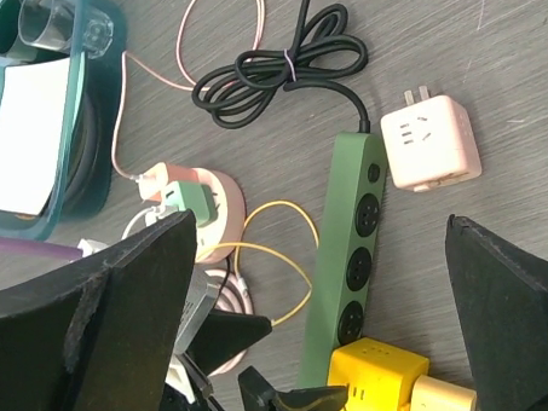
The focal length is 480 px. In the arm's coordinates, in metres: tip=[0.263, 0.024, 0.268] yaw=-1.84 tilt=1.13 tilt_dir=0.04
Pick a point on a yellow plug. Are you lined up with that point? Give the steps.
Yellow plug: pixel (440, 406)
Going straight down, the gripper lands at: (504, 239)
Gap right in the picture ≈ -0.041 m
Gap up in the picture ≈ -0.118 m
Picture right, in the arm's axes = (cos(yaw), sin(yaw)) = (cos(-1.84), sin(-1.84)) = (-0.266, -0.964)
Picture up, in the arm's axes = (-sin(yaw), cos(yaw)) = (0.964, -0.266)
Move = gap right * picture right + gap up * picture up = -0.041 * (-0.266, -0.964) + (-0.118) * (0.964, -0.266) = (-0.103, 0.071) m
Target = tip + move = (0.263, 0.024) + (-0.103, 0.071) = (0.160, 0.095) m
Length of the move = sqrt((-0.103)^2 + 0.071^2) = 0.125 m
Lined up (within 0.02 m)? 0.125 >= 0.02, so no
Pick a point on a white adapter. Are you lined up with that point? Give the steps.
White adapter: pixel (427, 134)
Going straight down, the gripper lands at: (504, 239)
Gap right in the picture ≈ -0.036 m
Gap up in the picture ≈ 0.073 m
Picture right, in the arm's axes = (cos(yaw), sin(yaw)) = (cos(-1.84), sin(-1.84)) = (-0.266, -0.964)
Picture up, in the arm's axes = (-sin(yaw), cos(yaw)) = (0.964, -0.266)
Move = gap right * picture right + gap up * picture up = -0.036 * (-0.266, -0.964) + 0.073 * (0.964, -0.266) = (0.080, 0.015) m
Target = tip + move = (0.263, 0.024) + (0.080, 0.015) = (0.343, 0.039) m
Length of the move = sqrt(0.080^2 + 0.015^2) = 0.081 m
Lined up (within 0.02 m)? 0.081 >= 0.02, so no
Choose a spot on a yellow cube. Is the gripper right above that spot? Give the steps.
Yellow cube: pixel (379, 372)
Going straight down, the gripper lands at: (504, 239)
Gap right in the picture ≈ -0.079 m
Gap up in the picture ≈ -0.096 m
Picture right, in the arm's axes = (cos(yaw), sin(yaw)) = (cos(-1.84), sin(-1.84)) = (-0.266, -0.964)
Picture up, in the arm's axes = (-sin(yaw), cos(yaw)) = (0.964, -0.266)
Move = gap right * picture right + gap up * picture up = -0.079 * (-0.266, -0.964) + (-0.096) * (0.964, -0.266) = (-0.072, 0.102) m
Target = tip + move = (0.263, 0.024) + (-0.072, 0.102) = (0.191, 0.126) m
Length of the move = sqrt((-0.072)^2 + 0.102^2) = 0.125 m
Lined up (within 0.02 m)? 0.125 >= 0.02, so no
